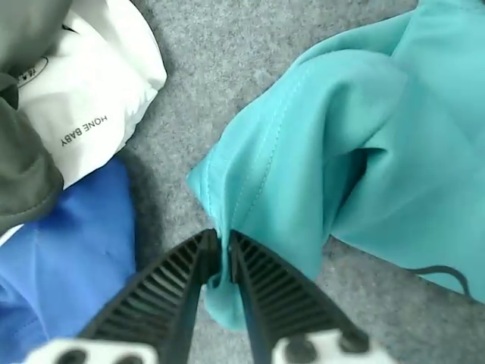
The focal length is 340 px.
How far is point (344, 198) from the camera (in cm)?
15.8
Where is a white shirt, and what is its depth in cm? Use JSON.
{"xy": [98, 84], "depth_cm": 17.1}
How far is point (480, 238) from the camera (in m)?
0.151
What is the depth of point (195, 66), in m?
0.194
